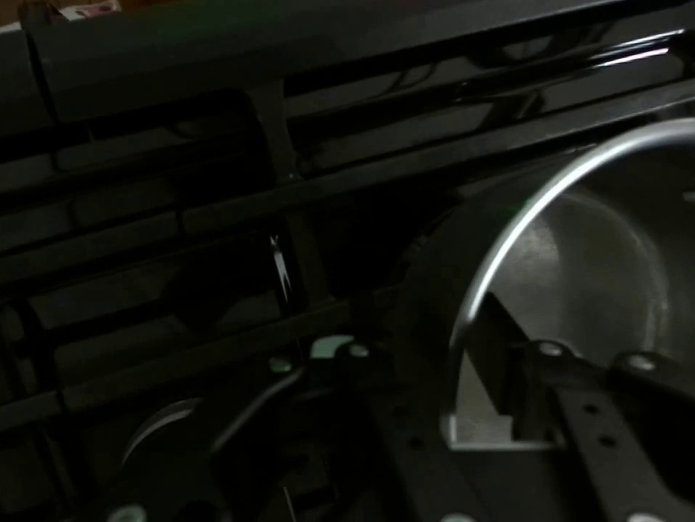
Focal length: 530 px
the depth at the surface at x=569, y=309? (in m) 0.234 meters.
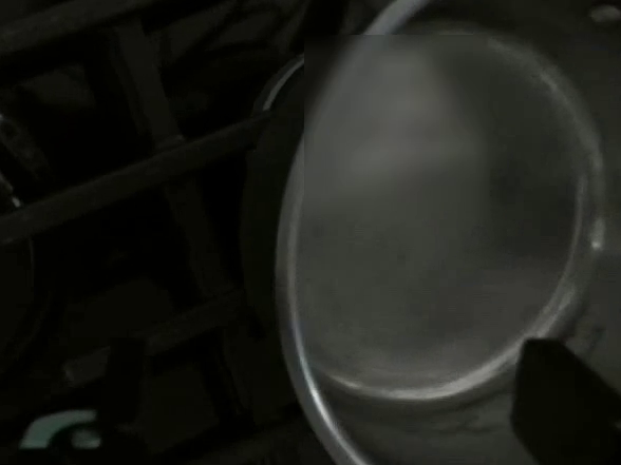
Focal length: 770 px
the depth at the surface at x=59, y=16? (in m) 0.221 meters.
